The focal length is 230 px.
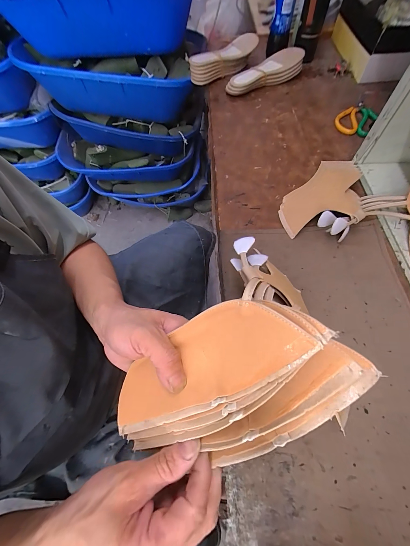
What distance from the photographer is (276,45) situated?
0.665m

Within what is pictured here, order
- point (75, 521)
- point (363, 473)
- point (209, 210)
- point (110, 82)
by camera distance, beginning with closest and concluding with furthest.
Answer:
point (75, 521) < point (363, 473) < point (110, 82) < point (209, 210)

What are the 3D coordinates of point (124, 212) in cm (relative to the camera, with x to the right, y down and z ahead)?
(-50.8, -37.9, 141.9)

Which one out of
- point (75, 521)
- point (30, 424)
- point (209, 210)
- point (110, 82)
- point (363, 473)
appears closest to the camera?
point (75, 521)

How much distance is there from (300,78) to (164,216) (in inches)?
35.43

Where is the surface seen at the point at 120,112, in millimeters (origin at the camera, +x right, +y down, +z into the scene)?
(-308, -589, 824)

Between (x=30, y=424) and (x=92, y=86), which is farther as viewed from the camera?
(x=92, y=86)

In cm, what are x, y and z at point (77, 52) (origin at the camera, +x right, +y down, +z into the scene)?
(-39.2, -68.1, 69.4)

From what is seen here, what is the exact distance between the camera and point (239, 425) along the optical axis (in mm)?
180

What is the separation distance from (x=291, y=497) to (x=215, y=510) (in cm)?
14.3

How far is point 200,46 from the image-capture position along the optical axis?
89.8cm

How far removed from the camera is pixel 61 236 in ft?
1.047

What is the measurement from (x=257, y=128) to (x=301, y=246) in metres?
0.354

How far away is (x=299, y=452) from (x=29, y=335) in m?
0.324

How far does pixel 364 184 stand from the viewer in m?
0.440

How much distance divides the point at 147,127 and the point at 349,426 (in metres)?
1.086

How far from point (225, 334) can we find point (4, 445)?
241 millimetres

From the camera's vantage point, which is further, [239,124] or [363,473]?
[239,124]

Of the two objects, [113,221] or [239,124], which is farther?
[113,221]

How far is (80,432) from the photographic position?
33.7 centimetres

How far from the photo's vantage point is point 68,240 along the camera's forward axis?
1.062ft

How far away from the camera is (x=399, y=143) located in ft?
1.373

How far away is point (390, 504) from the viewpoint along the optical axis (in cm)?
25.0
